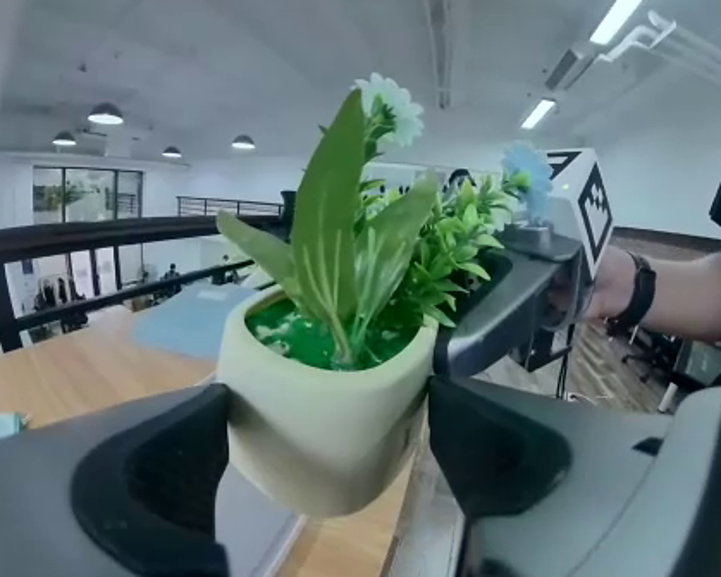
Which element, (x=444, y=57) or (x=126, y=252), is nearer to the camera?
(x=444, y=57)

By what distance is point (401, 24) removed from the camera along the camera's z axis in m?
2.45

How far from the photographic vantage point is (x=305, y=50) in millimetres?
3136

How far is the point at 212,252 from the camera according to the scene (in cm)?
694.3

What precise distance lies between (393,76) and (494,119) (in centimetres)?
233.3

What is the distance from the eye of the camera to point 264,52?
309.3 cm

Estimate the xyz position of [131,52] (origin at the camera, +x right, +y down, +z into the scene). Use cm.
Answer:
(-361.8, -379.2, 218.6)

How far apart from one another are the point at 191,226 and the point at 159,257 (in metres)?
8.01

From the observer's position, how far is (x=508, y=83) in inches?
130.96

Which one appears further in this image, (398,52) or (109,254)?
(109,254)

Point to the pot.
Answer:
[324,419]

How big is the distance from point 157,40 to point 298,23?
2280 mm

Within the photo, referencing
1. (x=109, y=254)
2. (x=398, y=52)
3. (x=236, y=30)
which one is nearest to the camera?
(x=236, y=30)

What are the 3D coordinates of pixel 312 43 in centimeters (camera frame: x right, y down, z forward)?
(-63.1, -377.0, 295.7)

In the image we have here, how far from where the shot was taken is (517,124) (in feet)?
14.62

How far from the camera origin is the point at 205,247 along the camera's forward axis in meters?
6.86

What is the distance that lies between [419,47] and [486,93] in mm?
1701

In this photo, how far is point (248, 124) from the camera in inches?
213.47
